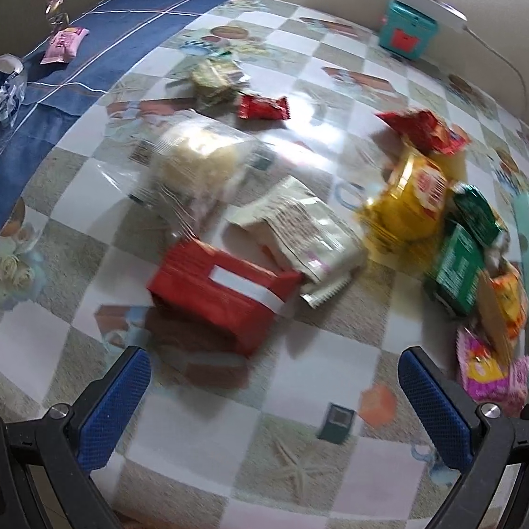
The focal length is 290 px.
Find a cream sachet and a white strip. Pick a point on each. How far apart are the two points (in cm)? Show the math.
Cream sachet: at (303, 233), depth ~ 18.5 cm
White strip: at (245, 288), depth ~ 15.5 cm
Gap in the image plane ~ 4.7 cm
Depth gap = 18.5 - 15.5 = 3.0 cm
Total distance = sqrt(gap in the image plane**2 + depth gap**2) = sqrt(4.7**2 + 3.0**2) = 5.6 cm
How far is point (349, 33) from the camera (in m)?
0.35
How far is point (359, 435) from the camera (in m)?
0.16
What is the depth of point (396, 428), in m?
0.17
